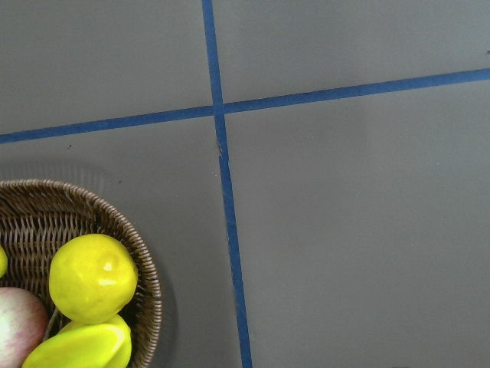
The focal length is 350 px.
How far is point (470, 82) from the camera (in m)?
0.324
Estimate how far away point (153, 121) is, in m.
0.350
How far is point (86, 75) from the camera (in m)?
0.354
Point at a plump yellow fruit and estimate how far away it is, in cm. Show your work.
Position in the image: (93, 271)
Opposite edges: (67, 242), (115, 313)
Span in the image = sqrt((115 - 67)^2 + (313 - 242)^2) = 86 px
Actual span ≈ 7.2 cm
Depth = focal length * actual span / span in the image = 350 * 7.2 / 86 = 29.3 cm
